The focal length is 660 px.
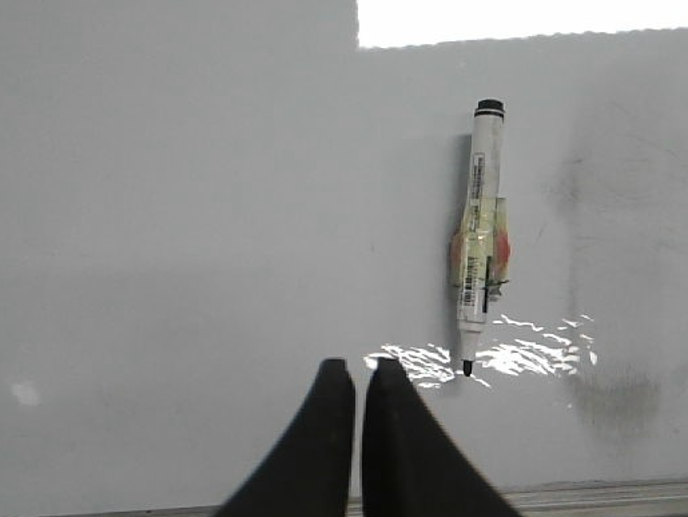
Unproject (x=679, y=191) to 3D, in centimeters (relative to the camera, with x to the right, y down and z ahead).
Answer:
(18.0, -3.6, 35.1)

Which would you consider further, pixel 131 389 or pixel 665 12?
pixel 665 12

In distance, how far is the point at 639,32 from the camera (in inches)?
14.14

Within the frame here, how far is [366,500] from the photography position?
0.106 m

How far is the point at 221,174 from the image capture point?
345 millimetres

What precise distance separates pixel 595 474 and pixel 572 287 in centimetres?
9.3

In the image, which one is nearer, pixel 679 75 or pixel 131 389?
pixel 131 389

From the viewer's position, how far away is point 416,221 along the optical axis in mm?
346

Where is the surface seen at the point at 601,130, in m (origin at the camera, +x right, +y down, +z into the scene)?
(0.140, -0.070, 0.354)

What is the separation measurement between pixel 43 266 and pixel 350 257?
0.507ft

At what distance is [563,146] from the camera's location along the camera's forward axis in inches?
13.88

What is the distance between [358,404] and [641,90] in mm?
323

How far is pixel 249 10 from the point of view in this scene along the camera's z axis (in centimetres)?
35.4

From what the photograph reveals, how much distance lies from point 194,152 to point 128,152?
34mm

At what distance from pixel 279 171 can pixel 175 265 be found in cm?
7.2

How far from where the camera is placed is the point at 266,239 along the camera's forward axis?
0.342 meters

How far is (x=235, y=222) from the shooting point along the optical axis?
1.125 feet

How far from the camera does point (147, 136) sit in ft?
1.136

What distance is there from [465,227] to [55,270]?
0.679ft

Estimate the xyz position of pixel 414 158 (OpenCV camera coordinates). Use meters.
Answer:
(0.038, -0.054, 0.349)
